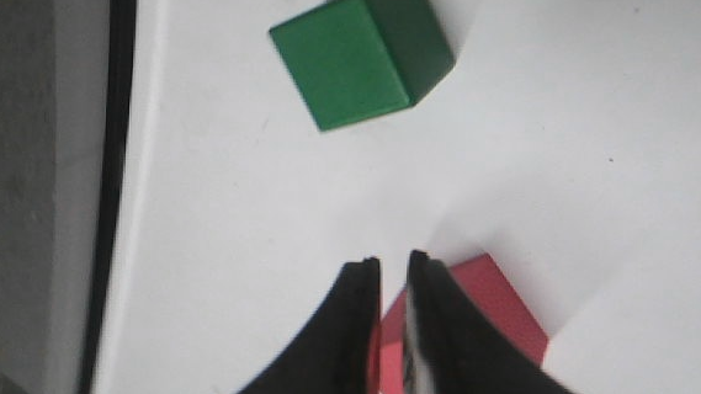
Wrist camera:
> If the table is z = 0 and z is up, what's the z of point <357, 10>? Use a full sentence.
Relative to the table, the height of point <357, 10> is 49 mm.
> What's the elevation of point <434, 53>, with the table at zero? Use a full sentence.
Measured up from the table, point <434, 53> is at 22 mm.
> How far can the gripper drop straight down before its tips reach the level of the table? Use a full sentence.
The tool tip's height over the table is 154 mm.
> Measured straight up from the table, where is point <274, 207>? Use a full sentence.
Measured up from the table, point <274, 207> is at 0 mm.
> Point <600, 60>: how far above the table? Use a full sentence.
Relative to the table, the height of point <600, 60> is 0 mm.
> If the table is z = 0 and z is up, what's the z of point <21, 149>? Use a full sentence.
Point <21, 149> is 79 mm above the table.
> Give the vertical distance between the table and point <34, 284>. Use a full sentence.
Measured up from the table, point <34, 284> is at 73 mm.
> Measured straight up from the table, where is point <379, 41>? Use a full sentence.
Point <379, 41> is 48 mm above the table.
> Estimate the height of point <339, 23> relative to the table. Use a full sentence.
Relative to the table, the height of point <339, 23> is 49 mm.
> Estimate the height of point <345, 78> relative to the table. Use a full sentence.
Measured up from the table, point <345, 78> is at 48 mm.
